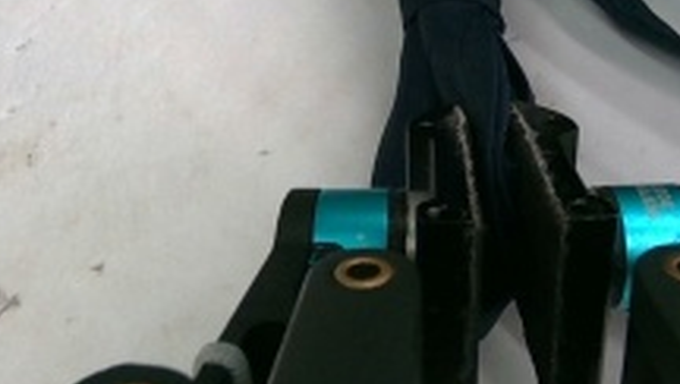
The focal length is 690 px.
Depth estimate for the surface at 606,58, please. 12.9 cm.
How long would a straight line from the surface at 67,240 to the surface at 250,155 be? 3.9 cm.
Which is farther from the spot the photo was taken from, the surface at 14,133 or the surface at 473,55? The surface at 14,133.
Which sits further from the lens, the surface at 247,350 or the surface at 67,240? The surface at 67,240.
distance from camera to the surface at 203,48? 15.0 cm.
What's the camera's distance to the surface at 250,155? 13.9 cm.
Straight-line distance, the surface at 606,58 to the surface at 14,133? 12.5 cm.
